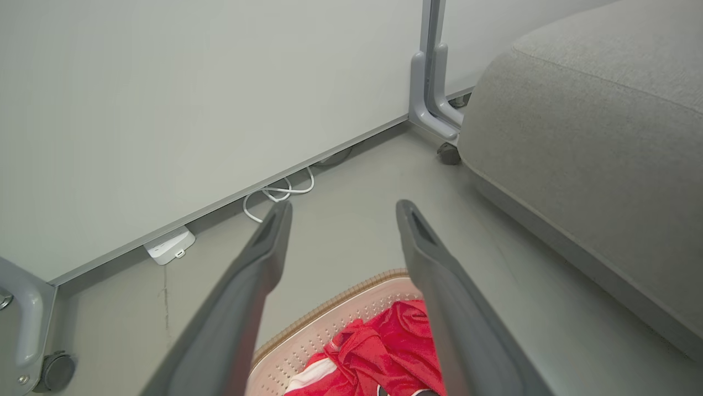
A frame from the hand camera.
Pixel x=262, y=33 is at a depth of 45.8 cm.
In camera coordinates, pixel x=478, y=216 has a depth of 60.6 cm.
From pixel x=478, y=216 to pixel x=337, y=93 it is 42.2 cm.
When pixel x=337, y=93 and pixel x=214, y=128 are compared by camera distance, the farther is pixel x=337, y=93.
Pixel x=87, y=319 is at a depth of 54.1 cm.
